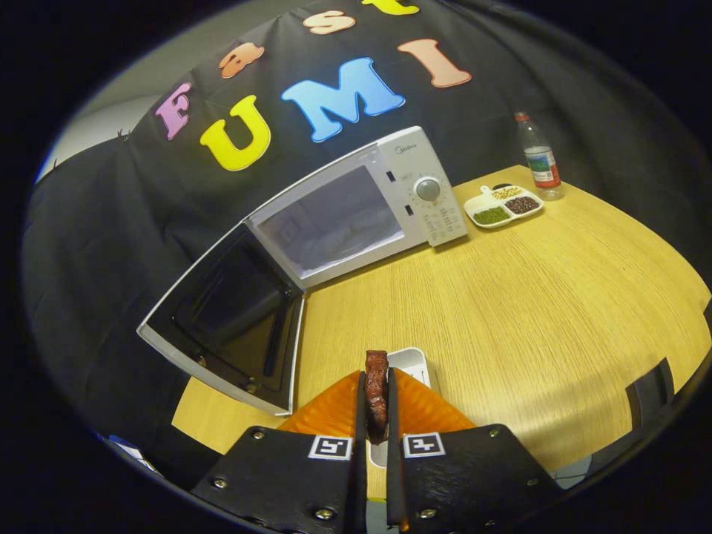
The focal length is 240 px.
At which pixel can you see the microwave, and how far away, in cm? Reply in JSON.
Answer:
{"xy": [370, 200], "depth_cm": 44.1}

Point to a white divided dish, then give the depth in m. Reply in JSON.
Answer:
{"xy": [503, 207], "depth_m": 0.413}

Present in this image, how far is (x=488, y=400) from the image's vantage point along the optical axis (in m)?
0.178

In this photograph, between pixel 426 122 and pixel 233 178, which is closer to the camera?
pixel 426 122

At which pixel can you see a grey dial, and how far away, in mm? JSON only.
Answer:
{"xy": [428, 188], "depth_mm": 348}

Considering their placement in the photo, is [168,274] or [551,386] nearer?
[551,386]

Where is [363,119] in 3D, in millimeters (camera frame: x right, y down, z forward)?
(10, -556, 661)

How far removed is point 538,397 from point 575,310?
4.94 inches

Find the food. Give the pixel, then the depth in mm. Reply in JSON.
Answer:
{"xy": [376, 393], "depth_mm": 107}

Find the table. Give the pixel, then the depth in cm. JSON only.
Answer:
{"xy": [526, 297], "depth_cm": 24.8}

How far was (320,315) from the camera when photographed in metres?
0.457

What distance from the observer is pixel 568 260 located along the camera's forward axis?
0.243 m

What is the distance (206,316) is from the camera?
243 millimetres

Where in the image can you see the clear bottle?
(539, 157)

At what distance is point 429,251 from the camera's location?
1.455 ft

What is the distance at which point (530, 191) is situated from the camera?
41.7 centimetres

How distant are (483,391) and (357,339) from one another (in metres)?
0.208

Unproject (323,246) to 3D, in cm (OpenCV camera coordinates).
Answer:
(-7.2, -5.2, 53.7)

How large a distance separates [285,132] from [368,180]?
56.4 centimetres

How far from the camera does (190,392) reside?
18.99 inches

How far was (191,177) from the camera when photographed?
0.808 m

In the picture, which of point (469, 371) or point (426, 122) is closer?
point (469, 371)

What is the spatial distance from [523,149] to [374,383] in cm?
50.8
